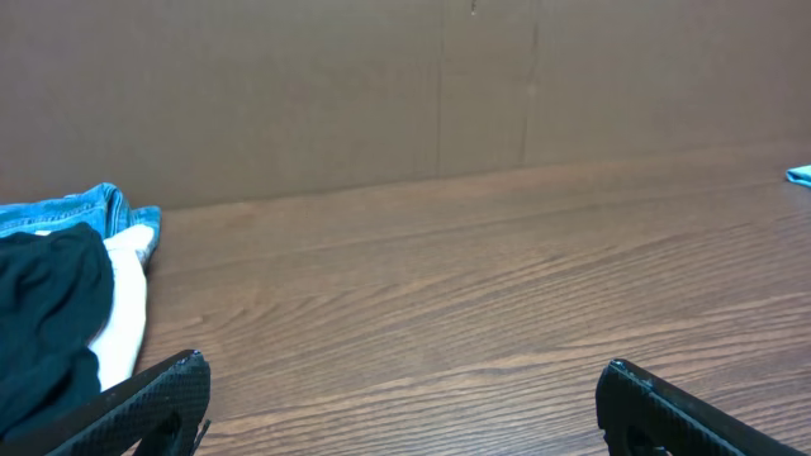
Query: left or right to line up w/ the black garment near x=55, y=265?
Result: left
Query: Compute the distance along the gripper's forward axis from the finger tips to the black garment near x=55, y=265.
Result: 24 cm
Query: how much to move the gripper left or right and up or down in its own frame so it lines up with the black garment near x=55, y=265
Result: left: 31 cm and down: 12 cm
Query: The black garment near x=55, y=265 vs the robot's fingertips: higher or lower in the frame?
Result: higher
